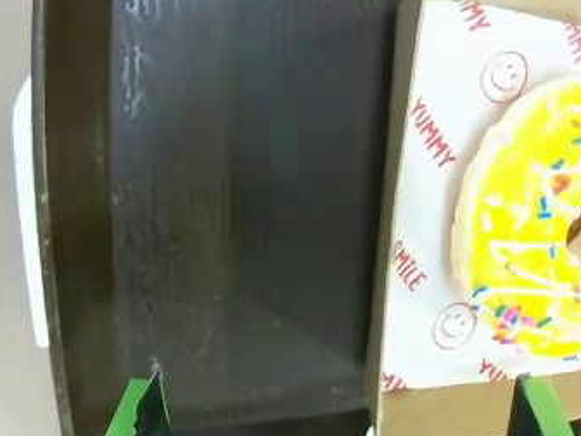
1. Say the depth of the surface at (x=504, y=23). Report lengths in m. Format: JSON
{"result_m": 0.184}
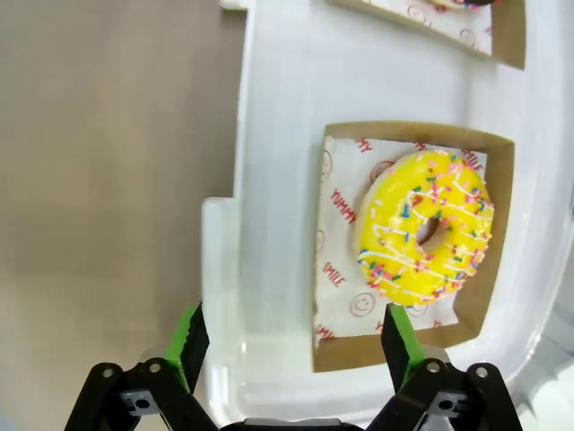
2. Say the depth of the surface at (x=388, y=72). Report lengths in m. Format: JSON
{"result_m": 0.174}
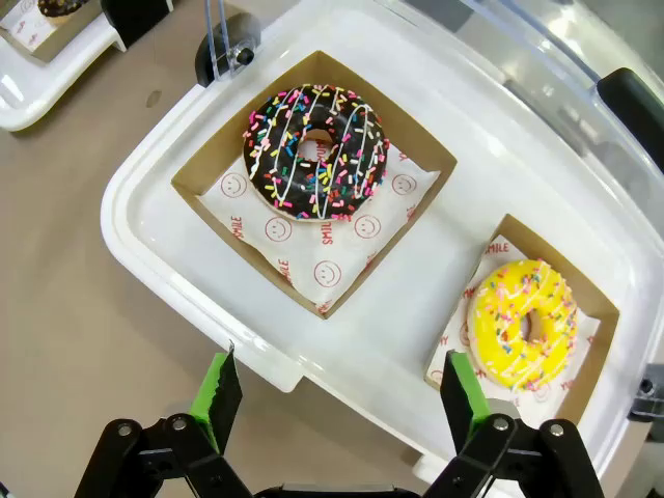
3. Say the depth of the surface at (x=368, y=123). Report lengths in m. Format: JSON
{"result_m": 0.229}
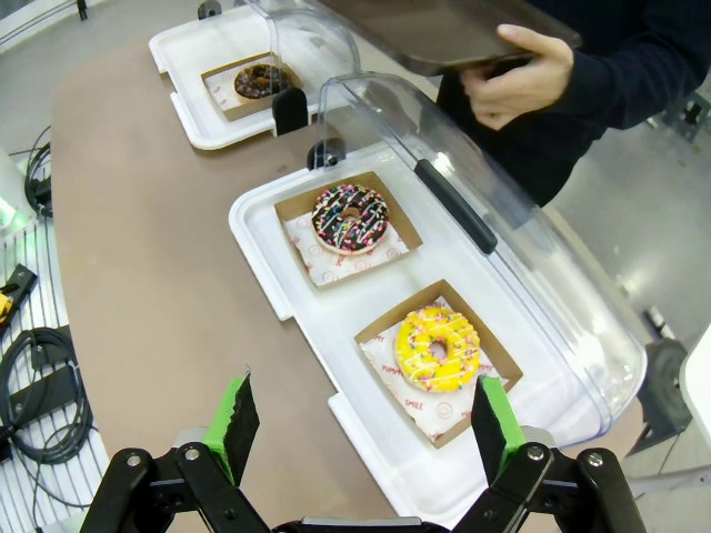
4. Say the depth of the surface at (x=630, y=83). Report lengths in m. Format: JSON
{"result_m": 0.318}
